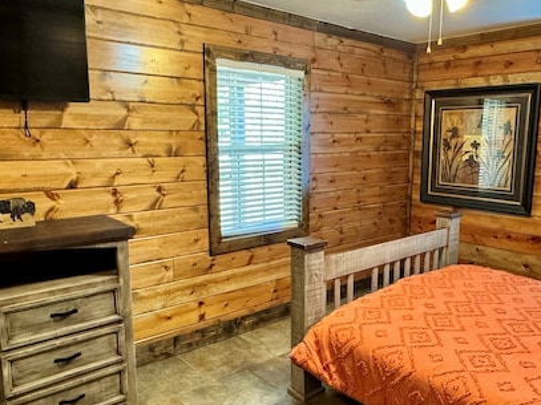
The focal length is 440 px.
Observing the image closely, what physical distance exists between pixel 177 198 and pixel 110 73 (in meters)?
0.86

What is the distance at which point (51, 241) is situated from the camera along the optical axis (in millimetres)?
2139

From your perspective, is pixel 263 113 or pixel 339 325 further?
pixel 263 113

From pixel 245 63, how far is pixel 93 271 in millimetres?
1766

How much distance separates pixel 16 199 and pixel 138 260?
0.80 metres

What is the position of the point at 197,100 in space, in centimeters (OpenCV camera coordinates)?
(-48, -69, 306)

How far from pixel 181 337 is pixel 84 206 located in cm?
113

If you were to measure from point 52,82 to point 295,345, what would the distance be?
1931 mm

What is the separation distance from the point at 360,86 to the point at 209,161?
5.68ft

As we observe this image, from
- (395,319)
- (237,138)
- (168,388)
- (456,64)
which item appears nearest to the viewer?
(395,319)

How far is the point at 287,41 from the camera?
11.4ft

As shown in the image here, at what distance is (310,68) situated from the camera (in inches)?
143

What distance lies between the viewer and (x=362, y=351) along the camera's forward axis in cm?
206

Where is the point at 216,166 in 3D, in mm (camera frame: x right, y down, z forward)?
(-372, -251, 3166)

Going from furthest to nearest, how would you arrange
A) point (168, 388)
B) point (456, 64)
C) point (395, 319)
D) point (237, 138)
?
point (456, 64)
point (237, 138)
point (168, 388)
point (395, 319)

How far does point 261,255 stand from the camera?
3536mm

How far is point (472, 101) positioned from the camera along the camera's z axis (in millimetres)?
3922

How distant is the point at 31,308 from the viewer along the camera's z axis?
2.15 meters

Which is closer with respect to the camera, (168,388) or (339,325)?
(339,325)

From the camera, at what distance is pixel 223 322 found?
3.37 m

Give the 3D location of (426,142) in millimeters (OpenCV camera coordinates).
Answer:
(1600, -612, 4360)

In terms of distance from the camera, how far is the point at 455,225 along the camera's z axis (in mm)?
3223

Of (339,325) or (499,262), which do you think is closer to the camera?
(339,325)
